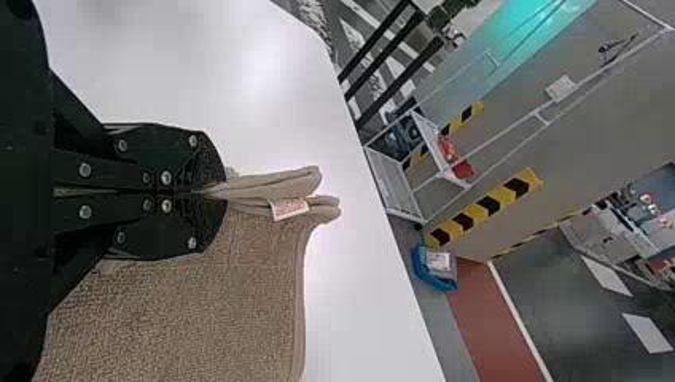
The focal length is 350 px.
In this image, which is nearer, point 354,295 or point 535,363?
point 354,295

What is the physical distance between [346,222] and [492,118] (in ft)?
6.865

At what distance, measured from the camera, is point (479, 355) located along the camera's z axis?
204.4 cm

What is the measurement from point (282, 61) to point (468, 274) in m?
2.379

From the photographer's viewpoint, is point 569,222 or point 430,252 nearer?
point 430,252

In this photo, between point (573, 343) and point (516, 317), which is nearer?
point (516, 317)

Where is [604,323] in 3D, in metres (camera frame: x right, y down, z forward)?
(3.207, 1.650, 4.198)

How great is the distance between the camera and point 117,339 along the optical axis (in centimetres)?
22.1

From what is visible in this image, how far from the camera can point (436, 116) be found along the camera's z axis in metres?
2.590

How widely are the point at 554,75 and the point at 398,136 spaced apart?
116.1 cm

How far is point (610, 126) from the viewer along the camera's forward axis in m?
1.738

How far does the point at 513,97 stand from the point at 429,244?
1097mm

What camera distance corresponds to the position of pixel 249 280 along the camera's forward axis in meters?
0.298

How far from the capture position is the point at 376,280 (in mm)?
448

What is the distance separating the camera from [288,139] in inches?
20.19

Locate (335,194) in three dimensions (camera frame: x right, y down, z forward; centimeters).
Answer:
(-1.1, 0.8, 50.2)

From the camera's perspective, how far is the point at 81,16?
0.386 m

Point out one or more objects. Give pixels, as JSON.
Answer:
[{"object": "small white cloth label", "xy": [288, 209]}]
